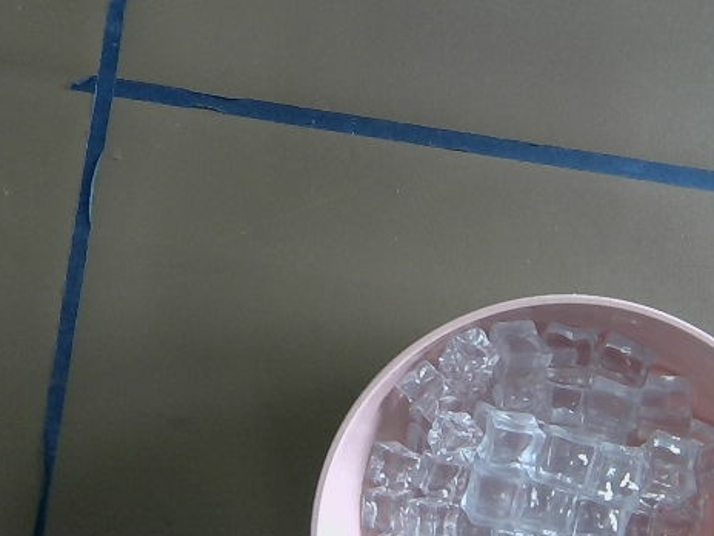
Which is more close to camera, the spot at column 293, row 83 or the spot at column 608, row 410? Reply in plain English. The nearer one is the spot at column 608, row 410.
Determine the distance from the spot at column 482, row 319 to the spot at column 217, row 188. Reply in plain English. Around 173 mm.
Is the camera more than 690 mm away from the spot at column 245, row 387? nope
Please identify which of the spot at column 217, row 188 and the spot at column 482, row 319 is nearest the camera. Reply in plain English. The closer one is the spot at column 482, row 319.
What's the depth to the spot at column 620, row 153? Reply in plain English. Roughly 358 mm from the viewpoint.
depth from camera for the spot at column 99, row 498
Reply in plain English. Its depth is about 399 mm.
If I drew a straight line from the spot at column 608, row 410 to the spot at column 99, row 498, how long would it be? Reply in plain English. ~275 mm
